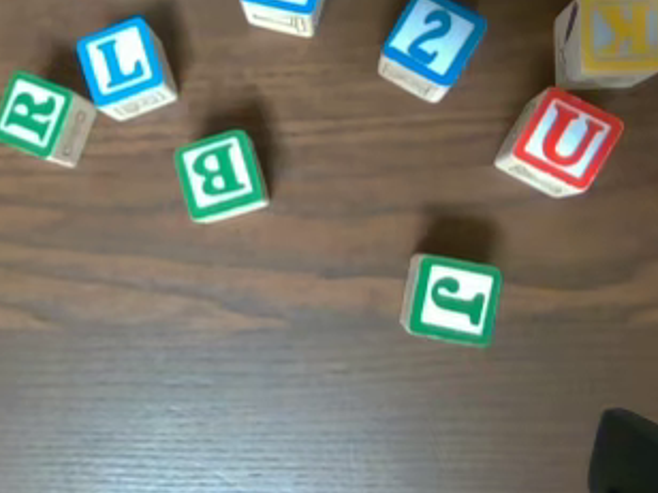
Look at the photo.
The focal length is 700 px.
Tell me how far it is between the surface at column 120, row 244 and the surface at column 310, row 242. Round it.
3 inches
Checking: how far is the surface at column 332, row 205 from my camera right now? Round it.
12 inches
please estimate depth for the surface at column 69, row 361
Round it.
12 inches
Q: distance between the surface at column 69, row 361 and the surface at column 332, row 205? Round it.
5 inches
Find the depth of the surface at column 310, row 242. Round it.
12 inches
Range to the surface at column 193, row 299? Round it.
12 inches
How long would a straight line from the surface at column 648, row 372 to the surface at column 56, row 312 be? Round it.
10 inches
